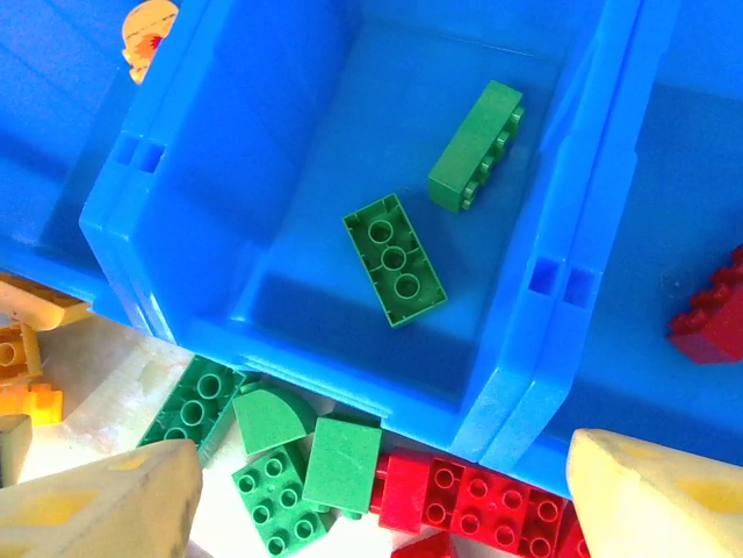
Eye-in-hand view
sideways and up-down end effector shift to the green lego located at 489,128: right by 57 millimetres, up by 46 millimetres
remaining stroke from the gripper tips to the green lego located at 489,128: 173 millimetres
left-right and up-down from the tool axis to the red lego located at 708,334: right by 147 millimetres, down by 33 millimetres
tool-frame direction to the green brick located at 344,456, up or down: down
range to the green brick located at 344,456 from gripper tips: 129 millimetres
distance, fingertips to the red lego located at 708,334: 181 millimetres
